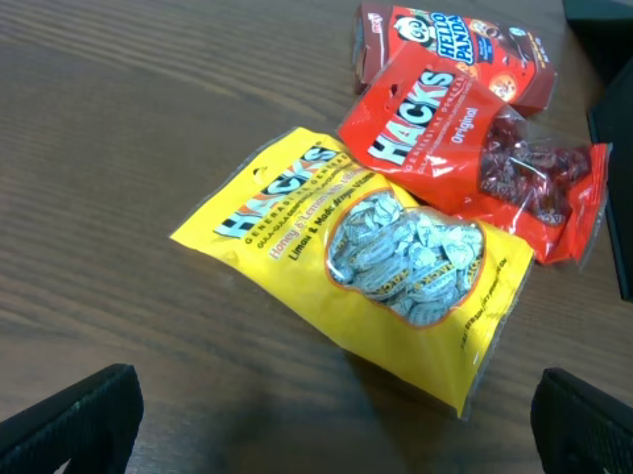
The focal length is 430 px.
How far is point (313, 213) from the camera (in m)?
0.21
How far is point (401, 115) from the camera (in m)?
0.25
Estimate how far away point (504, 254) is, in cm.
21.5
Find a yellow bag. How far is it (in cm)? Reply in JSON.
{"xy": [400, 277], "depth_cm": 18.9}
